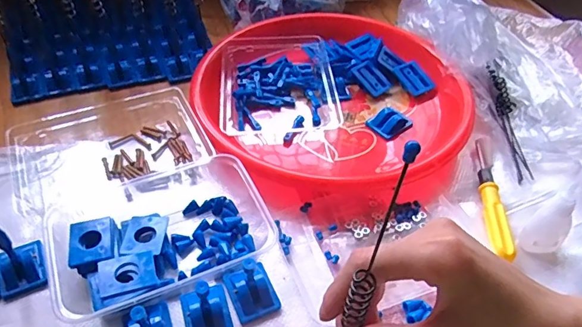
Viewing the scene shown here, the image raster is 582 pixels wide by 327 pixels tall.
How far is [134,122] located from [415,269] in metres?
0.370

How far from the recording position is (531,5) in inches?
28.85

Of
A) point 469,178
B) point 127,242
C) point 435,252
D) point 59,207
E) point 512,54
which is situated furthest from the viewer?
point 512,54

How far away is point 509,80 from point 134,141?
0.429 metres

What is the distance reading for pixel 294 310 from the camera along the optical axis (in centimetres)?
35.4

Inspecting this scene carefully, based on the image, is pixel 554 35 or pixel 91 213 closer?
pixel 91 213

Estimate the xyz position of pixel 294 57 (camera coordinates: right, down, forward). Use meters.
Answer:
(0.005, -0.133, 0.575)

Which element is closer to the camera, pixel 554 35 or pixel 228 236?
pixel 228 236

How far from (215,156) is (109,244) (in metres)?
0.120

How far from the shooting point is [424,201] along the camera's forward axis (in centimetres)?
42.6

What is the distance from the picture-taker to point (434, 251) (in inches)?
9.00

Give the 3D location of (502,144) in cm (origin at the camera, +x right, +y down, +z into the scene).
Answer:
(22.4, -2.0, 48.5)

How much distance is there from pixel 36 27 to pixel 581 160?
594 millimetres

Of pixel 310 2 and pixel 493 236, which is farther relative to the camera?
pixel 310 2

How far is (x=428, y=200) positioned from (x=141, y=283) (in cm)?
26.0

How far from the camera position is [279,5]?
617 millimetres

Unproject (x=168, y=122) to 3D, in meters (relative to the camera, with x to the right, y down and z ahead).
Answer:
(-0.134, -0.045, 0.499)

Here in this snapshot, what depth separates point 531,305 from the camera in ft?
0.757

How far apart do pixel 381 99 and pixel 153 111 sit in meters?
0.264

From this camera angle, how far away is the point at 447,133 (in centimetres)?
47.3

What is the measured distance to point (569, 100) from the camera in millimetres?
493

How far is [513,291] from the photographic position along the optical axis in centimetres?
22.9

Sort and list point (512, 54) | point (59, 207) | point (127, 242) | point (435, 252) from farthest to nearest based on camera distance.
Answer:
point (512, 54) → point (59, 207) → point (127, 242) → point (435, 252)
